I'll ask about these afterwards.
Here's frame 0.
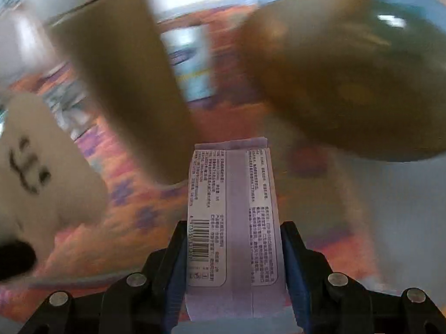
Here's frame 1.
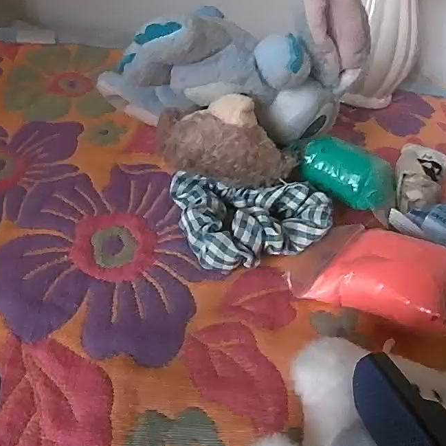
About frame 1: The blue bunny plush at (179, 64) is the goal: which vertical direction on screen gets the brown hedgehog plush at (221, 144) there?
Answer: up
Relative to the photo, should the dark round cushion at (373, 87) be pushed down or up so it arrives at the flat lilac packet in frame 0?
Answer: down
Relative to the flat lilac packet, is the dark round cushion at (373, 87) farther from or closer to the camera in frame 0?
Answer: farther
